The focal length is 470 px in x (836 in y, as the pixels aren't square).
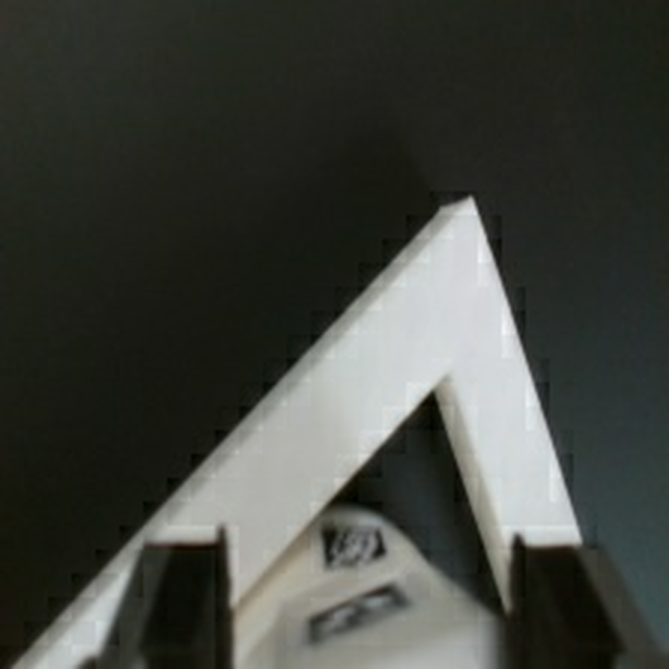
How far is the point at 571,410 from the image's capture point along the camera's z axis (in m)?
0.171

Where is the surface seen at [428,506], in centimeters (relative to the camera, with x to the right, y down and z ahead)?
(3.1, 3.5, 16.6)

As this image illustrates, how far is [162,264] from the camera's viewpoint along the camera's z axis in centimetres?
15.5

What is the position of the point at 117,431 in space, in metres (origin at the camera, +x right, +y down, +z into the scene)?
(-0.073, 0.019, 0.156)

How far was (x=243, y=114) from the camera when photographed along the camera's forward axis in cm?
15.6

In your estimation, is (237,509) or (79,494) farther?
(79,494)

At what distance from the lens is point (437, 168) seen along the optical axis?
0.163 m

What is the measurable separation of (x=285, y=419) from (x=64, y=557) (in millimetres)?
84

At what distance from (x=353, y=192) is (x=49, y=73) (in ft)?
0.326

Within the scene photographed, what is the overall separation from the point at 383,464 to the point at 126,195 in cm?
9.9

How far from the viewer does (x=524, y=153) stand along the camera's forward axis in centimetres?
16.6

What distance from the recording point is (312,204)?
15.9 cm

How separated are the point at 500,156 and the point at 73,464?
15.5cm

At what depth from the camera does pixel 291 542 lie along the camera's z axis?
125mm

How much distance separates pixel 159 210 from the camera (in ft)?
0.507

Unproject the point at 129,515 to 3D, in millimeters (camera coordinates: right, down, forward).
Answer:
(-69, 35, 157)

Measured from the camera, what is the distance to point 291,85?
0.516ft

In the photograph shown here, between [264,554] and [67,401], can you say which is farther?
[67,401]

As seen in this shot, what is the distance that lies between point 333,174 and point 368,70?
0.076ft

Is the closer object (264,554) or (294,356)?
(264,554)

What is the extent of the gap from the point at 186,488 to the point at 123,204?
2.31 inches
